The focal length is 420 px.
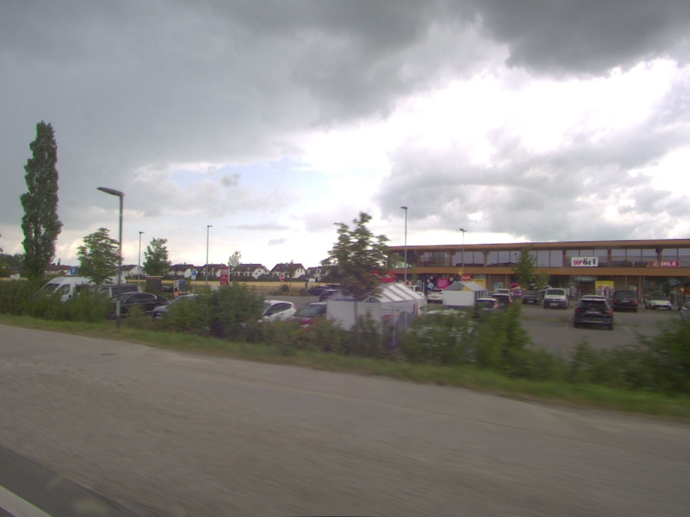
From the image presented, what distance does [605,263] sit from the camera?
6295 cm

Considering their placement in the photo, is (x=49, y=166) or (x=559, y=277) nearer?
(x=49, y=166)

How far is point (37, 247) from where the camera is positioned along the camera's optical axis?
43470 millimetres

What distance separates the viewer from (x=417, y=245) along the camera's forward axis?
74560 mm

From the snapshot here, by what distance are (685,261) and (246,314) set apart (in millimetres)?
66543

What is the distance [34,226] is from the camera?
42294mm

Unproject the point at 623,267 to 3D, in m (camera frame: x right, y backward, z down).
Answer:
(35.12, -54.50, 1.16)

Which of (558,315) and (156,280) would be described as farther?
(156,280)

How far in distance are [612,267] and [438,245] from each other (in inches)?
1001

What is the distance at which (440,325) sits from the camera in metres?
11.2

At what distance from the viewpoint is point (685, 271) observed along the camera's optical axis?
169 ft

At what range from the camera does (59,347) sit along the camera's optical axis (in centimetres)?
945

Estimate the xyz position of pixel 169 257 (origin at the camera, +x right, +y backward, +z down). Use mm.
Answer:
(-23422, -55729, -113)

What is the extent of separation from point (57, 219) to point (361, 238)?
42871mm

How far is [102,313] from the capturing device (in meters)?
18.4

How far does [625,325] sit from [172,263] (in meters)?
50.7

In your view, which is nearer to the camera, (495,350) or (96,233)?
(495,350)

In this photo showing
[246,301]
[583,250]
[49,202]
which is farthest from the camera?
[583,250]

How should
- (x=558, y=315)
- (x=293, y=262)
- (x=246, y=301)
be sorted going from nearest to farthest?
(x=246, y=301)
(x=558, y=315)
(x=293, y=262)

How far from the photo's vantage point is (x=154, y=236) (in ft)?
179

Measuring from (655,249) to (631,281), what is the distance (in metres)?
9.31

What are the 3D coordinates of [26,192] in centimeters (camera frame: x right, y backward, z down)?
(-3296, -4299, -652)

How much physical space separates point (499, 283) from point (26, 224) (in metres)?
59.3
